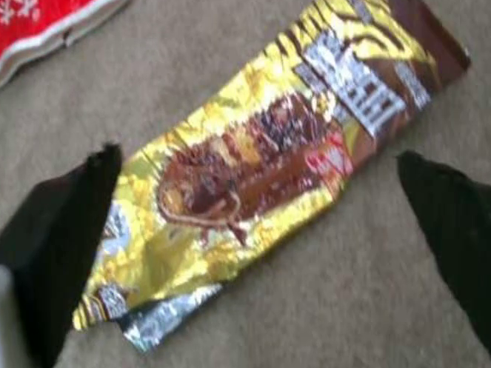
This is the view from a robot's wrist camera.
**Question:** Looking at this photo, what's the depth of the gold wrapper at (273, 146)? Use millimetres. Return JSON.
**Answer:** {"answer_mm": 166}

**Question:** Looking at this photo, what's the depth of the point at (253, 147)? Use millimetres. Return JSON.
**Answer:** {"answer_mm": 169}

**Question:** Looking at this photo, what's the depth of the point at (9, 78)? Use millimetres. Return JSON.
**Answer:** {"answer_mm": 284}

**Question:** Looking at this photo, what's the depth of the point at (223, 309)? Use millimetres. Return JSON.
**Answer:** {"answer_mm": 161}

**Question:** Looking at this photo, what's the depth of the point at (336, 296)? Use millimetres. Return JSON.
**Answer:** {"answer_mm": 147}

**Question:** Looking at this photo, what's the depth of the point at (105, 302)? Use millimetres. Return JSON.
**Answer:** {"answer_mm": 166}

